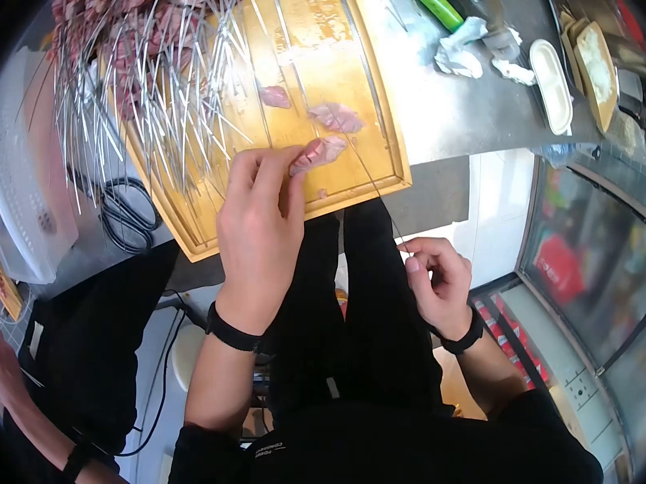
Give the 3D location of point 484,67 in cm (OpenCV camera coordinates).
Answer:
(18.8, -21.1, 19.1)

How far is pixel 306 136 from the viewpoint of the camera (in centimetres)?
21.6

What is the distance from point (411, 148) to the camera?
0.24 meters

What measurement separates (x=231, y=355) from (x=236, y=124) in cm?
21.4

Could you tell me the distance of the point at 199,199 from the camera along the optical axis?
233 mm

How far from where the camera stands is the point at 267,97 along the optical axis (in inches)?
7.32

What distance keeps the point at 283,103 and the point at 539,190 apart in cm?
164.3

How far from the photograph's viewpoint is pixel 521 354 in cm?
112.8

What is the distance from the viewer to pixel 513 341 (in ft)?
3.98

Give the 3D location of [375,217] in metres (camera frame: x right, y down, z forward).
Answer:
(0.152, -0.072, 0.707)

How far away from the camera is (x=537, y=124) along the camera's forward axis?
230mm

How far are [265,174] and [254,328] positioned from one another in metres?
0.13

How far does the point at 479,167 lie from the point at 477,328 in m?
1.14

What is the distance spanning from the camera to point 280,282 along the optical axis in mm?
200

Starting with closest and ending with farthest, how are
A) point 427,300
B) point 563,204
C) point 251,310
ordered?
point 251,310 < point 427,300 < point 563,204

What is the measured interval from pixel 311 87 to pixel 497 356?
0.39 m

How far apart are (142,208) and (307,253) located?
442 millimetres

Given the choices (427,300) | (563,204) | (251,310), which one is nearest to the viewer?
(251,310)

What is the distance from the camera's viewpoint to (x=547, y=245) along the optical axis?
1.14 metres

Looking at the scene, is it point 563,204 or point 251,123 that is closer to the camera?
point 251,123

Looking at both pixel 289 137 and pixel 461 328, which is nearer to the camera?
pixel 289 137

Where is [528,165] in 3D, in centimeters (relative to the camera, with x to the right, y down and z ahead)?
(122.4, -47.7, 105.4)

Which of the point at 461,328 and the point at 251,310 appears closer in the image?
the point at 251,310
